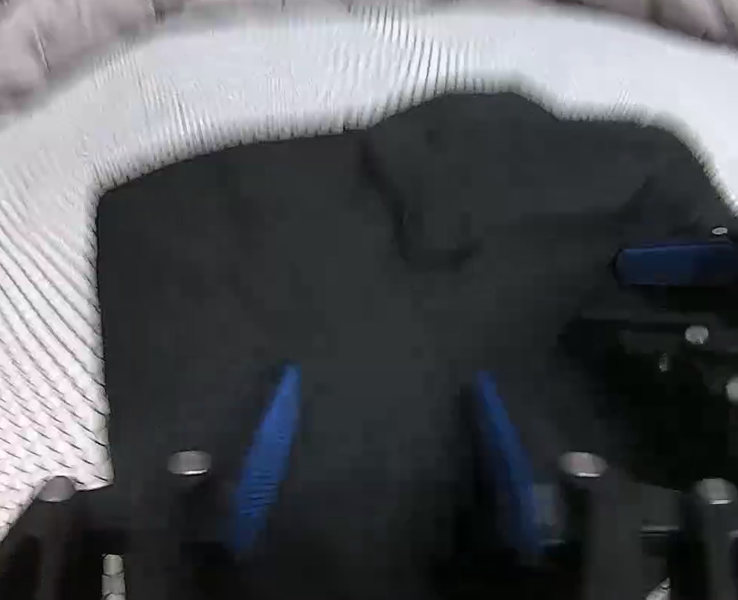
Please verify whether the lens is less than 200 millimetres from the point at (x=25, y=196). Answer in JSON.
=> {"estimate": false}
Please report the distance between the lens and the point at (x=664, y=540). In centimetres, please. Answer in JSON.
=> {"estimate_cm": 6.1}
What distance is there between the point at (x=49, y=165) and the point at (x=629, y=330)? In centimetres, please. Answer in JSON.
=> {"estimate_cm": 38.6}
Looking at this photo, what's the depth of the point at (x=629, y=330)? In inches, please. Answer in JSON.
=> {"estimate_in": 5.3}
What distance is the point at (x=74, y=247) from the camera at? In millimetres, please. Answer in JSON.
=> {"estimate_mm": 236}
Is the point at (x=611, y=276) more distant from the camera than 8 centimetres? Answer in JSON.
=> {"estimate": true}
